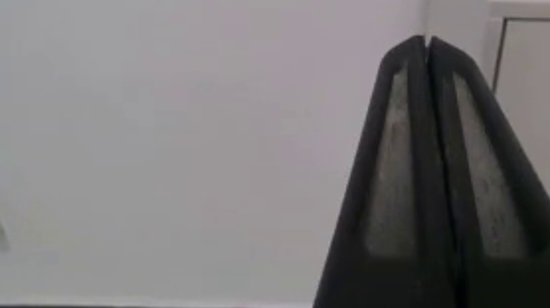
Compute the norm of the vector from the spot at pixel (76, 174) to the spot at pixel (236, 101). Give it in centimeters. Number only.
18.8
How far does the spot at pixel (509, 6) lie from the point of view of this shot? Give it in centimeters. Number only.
24.3
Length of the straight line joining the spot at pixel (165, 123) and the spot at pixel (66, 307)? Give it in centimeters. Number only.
31.3
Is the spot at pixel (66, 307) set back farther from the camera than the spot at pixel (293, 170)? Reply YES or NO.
YES.
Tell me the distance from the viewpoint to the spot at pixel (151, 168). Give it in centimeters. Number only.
64.7
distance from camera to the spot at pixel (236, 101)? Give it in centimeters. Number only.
58.3
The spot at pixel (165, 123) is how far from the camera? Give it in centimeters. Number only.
60.7
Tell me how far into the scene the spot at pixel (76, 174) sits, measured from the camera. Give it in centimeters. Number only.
66.3
